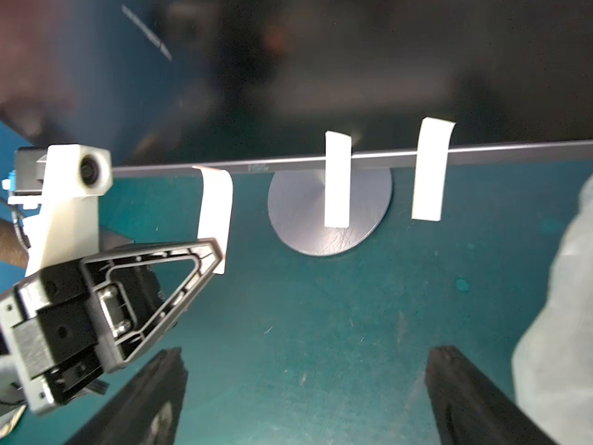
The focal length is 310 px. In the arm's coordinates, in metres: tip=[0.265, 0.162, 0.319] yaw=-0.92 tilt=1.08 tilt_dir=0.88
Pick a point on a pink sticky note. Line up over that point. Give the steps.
Pink sticky note: pixel (215, 204)
Going straight down, the gripper lands at: (407, 398)
Gap right in the image: about -0.083 m
Gap up in the image: about 0.099 m
Image right, in the arm's axes = (cos(yaw), sin(yaw)) = (cos(-0.92), sin(-0.92)) = (0.606, -0.796)
Image up, in the arm's axes = (-sin(yaw), cos(yaw)) = (0.796, 0.606)
Move = gap right * image right + gap up * image up = -0.083 * (0.606, -0.796) + 0.099 * (0.796, 0.606) = (0.029, 0.126) m
Goal = tip + move = (0.265, 0.162) + (0.029, 0.126) = (0.294, 0.288) m
Length of the move = sqrt(0.029^2 + 0.126^2) = 0.129 m
Lined up before the move (within 0.02 m)? 0.129 >= 0.02, so no
